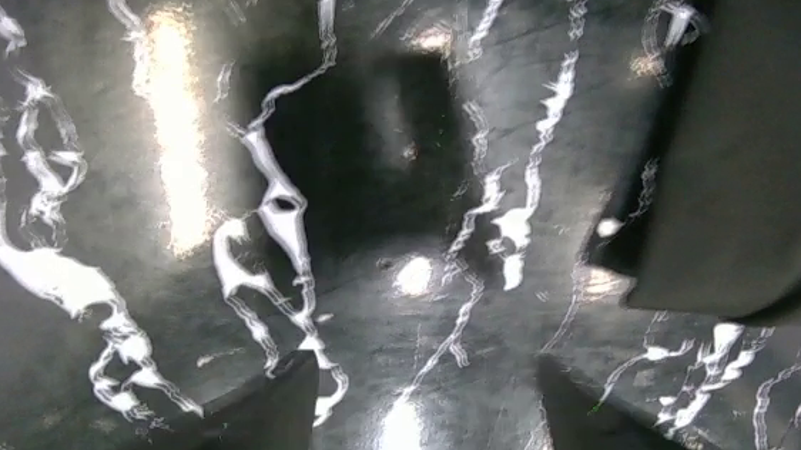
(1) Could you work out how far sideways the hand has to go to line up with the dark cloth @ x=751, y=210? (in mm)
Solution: right: 90mm
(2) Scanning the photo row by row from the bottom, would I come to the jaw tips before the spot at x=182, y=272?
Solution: yes
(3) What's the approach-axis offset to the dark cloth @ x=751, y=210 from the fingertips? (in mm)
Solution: approx. 36mm
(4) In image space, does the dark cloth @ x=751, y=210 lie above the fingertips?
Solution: yes
